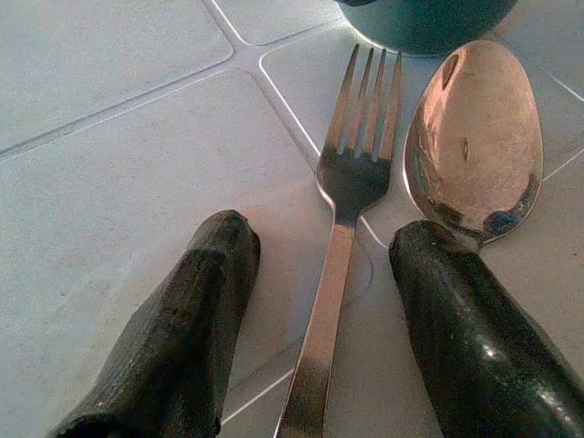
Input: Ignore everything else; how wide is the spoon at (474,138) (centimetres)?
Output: approximately 4.0 centimetres
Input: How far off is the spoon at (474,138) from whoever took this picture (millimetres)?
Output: approximately 109 millimetres
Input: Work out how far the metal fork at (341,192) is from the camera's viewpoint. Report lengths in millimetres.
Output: approximately 110 millimetres
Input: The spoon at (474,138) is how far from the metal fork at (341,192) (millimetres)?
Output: approximately 43 millimetres
